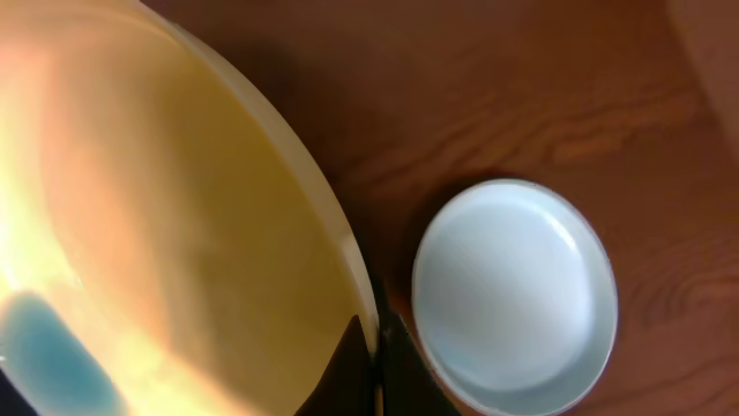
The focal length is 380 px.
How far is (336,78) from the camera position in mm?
336

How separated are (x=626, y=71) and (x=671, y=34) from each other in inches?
4.30

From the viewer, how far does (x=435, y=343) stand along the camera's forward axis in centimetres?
29.4

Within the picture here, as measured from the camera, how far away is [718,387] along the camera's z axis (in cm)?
35.7

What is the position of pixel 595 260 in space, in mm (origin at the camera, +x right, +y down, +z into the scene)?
(209, 49, 339)

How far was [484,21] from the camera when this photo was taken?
1.312 ft

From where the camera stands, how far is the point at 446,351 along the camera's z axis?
0.295m

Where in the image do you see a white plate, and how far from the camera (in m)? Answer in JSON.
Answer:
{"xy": [514, 294], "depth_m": 0.323}

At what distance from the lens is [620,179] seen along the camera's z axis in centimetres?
39.1

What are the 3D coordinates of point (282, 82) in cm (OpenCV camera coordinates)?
(-7.2, -10.7, 32.2)

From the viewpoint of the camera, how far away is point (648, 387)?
336 mm

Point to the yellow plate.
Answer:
(172,220)

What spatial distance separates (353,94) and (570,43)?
0.275 m

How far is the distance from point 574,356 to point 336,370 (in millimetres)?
334

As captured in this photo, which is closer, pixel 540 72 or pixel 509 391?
pixel 509 391

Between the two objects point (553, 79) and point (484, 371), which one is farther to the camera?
point (553, 79)

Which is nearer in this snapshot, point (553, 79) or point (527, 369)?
point (527, 369)

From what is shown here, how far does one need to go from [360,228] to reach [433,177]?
0.273 feet

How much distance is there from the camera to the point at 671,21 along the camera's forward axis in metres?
0.480
